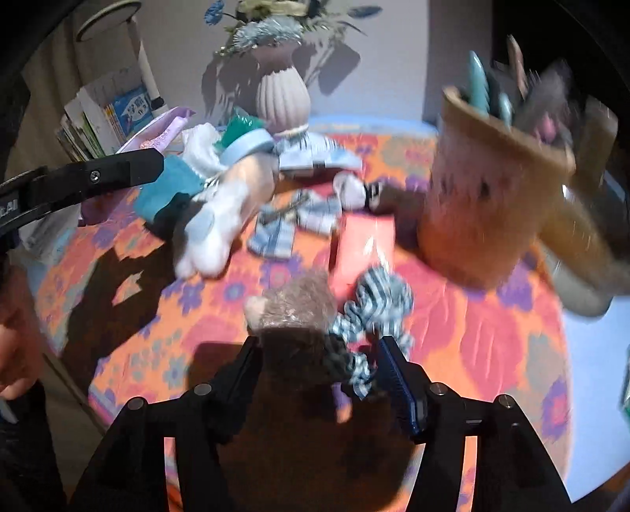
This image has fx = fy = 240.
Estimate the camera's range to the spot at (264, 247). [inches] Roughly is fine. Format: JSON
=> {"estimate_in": 8}
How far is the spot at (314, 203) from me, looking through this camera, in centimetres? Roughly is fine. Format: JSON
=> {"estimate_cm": 21}
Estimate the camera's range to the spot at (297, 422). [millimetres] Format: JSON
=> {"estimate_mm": 121}
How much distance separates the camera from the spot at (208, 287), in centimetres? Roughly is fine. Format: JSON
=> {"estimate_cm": 18}
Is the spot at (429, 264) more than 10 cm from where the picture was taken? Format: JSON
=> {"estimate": true}
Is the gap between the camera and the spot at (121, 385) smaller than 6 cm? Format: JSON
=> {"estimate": false}
